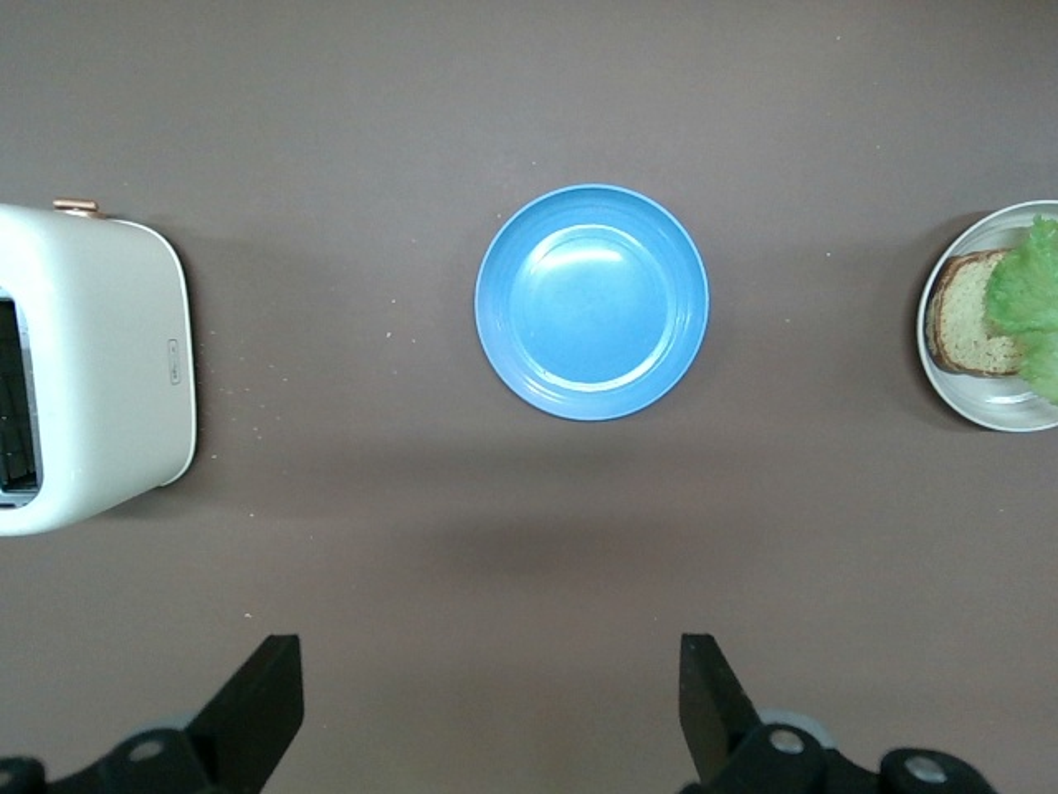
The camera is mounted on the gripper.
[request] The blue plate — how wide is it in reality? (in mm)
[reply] 199
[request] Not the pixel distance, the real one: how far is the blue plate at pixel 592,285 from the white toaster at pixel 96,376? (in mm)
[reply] 384
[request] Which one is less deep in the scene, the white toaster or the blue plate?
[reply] white toaster
